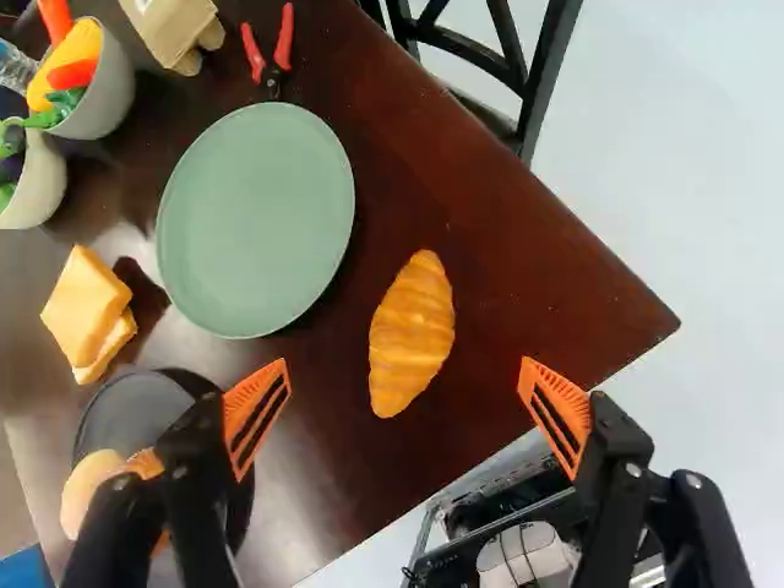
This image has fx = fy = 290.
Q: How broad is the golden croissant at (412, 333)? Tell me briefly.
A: Around 69 mm across.
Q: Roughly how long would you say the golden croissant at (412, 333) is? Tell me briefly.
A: It measures roughly 121 mm.
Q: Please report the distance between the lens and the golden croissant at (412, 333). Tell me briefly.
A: The depth is 222 mm.
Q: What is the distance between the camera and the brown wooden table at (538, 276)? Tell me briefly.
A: Approximately 242 mm.
